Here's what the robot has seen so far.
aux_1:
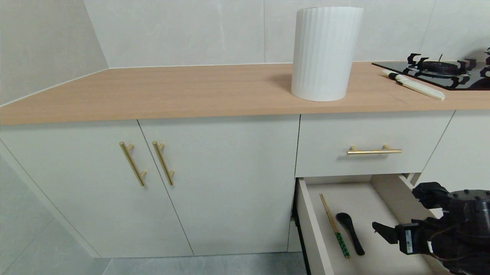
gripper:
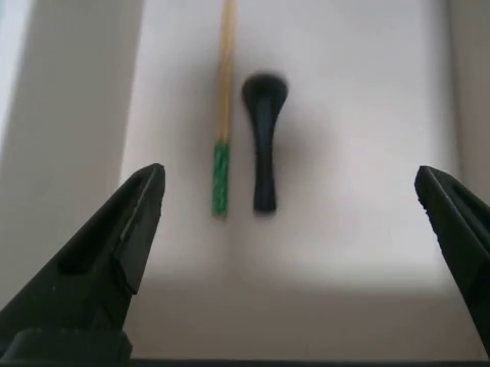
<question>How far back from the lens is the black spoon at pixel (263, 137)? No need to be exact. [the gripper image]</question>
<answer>approximately 32 centimetres</answer>
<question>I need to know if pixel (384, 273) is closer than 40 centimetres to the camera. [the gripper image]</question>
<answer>yes</answer>
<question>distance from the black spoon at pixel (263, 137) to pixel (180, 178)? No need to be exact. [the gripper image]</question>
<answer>approximately 9 centimetres</answer>
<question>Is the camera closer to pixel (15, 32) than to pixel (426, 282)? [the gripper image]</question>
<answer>yes</answer>
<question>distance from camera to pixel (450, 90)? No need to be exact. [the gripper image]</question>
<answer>approximately 32 centimetres</answer>
